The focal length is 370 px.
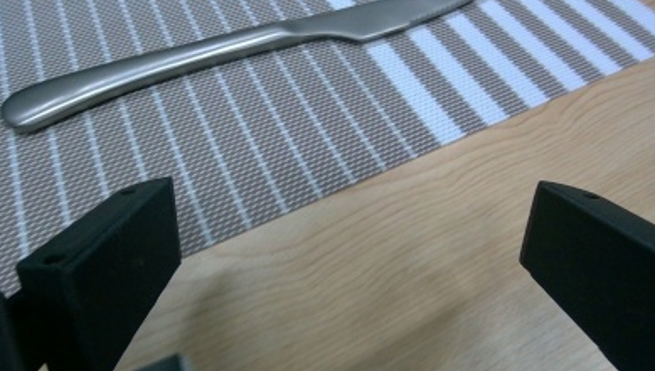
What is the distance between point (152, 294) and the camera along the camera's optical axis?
7.6 centimetres

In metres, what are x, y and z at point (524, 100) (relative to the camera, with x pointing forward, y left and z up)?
(0.153, -0.081, 0.035)

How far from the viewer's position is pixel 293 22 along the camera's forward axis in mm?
157

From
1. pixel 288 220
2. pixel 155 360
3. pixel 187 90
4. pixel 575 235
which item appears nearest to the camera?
pixel 575 235

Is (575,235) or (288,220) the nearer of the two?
(575,235)

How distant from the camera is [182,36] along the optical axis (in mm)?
156

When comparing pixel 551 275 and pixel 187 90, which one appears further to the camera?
pixel 187 90

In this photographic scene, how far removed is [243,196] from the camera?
0.398 feet

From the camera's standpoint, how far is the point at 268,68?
0.15m

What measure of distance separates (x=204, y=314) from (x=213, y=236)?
0.02 meters

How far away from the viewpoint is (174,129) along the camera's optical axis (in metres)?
0.13

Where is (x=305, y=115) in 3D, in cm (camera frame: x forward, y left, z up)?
(13.9, 0.9, 2.7)

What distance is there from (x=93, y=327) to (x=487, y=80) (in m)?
0.16

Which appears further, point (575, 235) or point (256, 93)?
point (256, 93)

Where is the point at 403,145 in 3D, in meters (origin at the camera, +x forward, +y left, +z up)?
(0.136, -0.028, 0.015)

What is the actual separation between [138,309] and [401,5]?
0.16 meters

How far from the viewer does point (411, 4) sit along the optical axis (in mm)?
171

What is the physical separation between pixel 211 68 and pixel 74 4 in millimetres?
77

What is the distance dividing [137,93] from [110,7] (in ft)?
0.19

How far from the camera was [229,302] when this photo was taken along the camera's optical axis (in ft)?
0.34

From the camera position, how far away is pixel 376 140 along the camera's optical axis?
0.448 feet

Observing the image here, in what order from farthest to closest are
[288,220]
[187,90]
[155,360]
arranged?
[187,90] > [288,220] > [155,360]

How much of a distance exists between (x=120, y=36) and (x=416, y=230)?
0.478ft
